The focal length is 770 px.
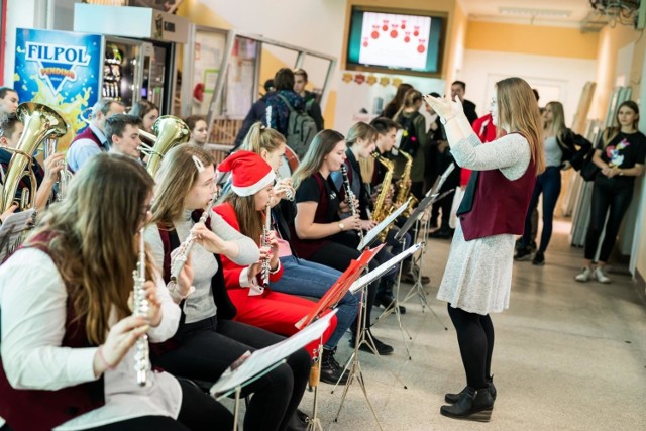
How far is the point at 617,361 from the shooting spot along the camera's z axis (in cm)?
475

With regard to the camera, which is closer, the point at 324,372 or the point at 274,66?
the point at 324,372

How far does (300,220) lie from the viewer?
4129 mm

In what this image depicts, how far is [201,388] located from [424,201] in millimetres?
2259

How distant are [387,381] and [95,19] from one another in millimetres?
3752

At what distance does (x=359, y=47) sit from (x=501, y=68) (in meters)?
3.94

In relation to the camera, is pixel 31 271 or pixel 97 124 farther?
pixel 97 124

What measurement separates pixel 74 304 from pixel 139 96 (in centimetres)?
483

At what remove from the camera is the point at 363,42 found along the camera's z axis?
10.8 meters

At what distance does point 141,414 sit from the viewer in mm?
1886

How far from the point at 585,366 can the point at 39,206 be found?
10.6 feet

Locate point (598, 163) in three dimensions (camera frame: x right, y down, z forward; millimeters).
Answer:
(2580, -492, 7191)

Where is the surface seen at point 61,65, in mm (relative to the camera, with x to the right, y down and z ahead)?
(-1989, -1142, 5820)

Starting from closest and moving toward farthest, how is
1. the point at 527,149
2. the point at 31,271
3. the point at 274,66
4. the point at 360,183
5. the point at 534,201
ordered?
1. the point at 31,271
2. the point at 527,149
3. the point at 360,183
4. the point at 534,201
5. the point at 274,66

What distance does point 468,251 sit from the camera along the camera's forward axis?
3.51 m

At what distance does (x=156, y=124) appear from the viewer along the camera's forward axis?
13.8 ft

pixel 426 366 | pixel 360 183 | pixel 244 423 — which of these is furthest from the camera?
pixel 360 183

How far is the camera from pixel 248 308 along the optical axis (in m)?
3.14

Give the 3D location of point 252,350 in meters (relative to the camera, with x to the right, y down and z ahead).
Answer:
(-0.24, 0.45, 2.58)

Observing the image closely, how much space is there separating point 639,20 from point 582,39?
565 cm

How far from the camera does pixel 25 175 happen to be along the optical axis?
3.33 metres

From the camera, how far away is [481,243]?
348cm

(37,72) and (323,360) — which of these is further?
(37,72)
